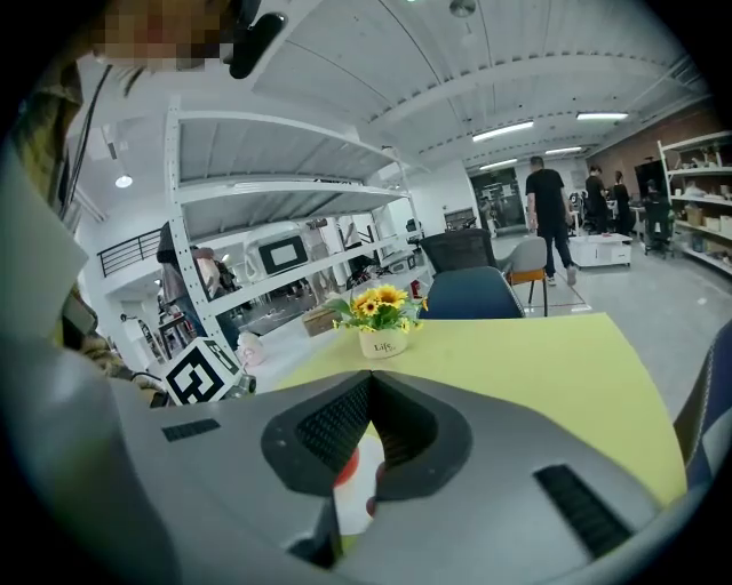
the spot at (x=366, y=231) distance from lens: 525.0 cm.
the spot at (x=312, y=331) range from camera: 90.9 cm.
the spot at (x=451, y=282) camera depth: 74.4 cm.
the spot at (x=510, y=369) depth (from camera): 25.6 cm.
